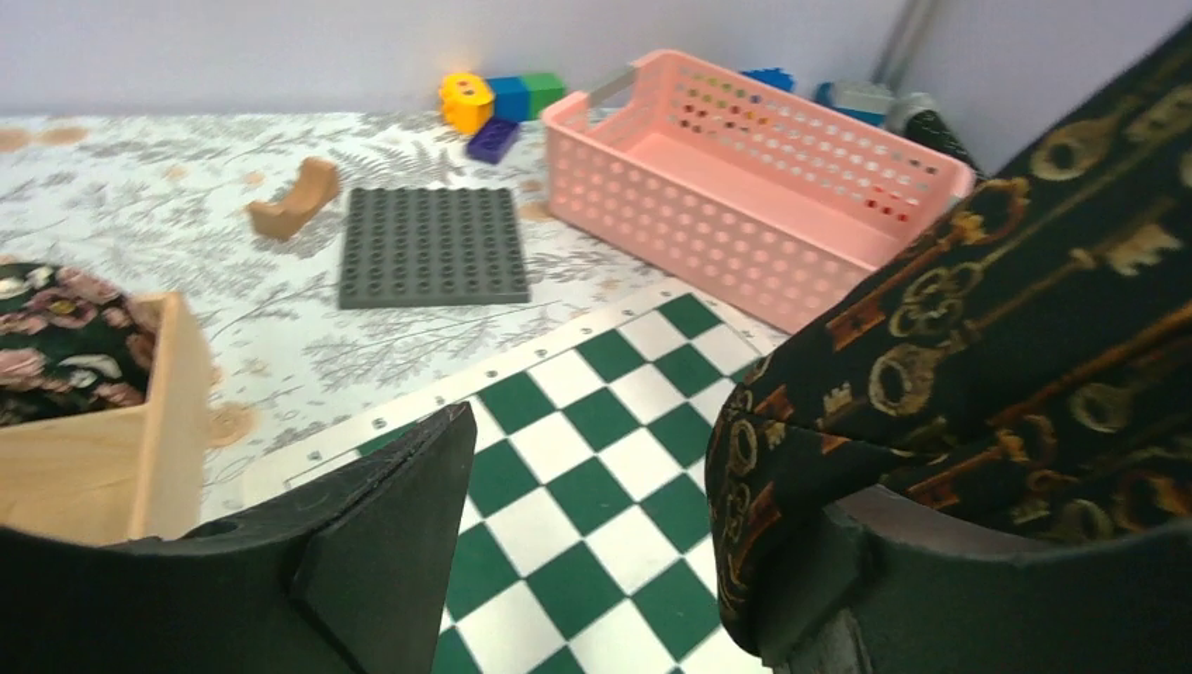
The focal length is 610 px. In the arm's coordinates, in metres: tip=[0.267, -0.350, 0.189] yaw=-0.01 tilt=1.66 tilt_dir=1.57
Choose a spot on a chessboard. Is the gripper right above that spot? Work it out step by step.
Chessboard: pixel (581, 590)
Where the gripper would land: (532, 654)
Gap right in the picture ≈ 0.021 m
Gap up in the picture ≈ 0.030 m
Picture right, in the arm's axes = (cos(yaw), sin(yaw)) = (cos(-0.01), sin(-0.01)) = (1.000, -0.010)
Picture up, in the arm's axes = (-sin(yaw), cos(yaw)) = (0.010, 1.000)
Move = gap right × picture right + gap up × picture up = 0.021 × (1.000, -0.010) + 0.030 × (0.010, 1.000) = (0.021, 0.030) m
Target = tip + move = (0.267, -0.350) + (0.021, 0.030) = (0.288, -0.320) m
Distance to move = √(0.021² + 0.030²) = 0.037 m
Lined up (within 0.02 m)? 0.037 ≥ 0.02, so no
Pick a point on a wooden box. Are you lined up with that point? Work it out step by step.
Wooden box: pixel (101, 469)
Where the gripper would land: (532, 654)
Gap right in the picture ≈ -0.212 m
Gap up in the picture ≈ 0.066 m
Picture right, in the arm's axes = (cos(yaw), sin(yaw)) = (cos(-0.01), sin(-0.01)) = (1.000, -0.010)
Picture up, in the arm's axes = (-sin(yaw), cos(yaw)) = (0.010, 1.000)
Move = gap right × picture right + gap up × picture up = -0.212 × (1.000, -0.010) + 0.066 × (0.010, 1.000) = (-0.211, 0.068) m
Target = tip + move = (0.267, -0.350) + (-0.211, 0.068) = (0.056, -0.282) m
Distance to move = √((-0.211)² + 0.068²) = 0.222 m
Lined up (within 0.02 m)? 0.222 ≥ 0.02, so no
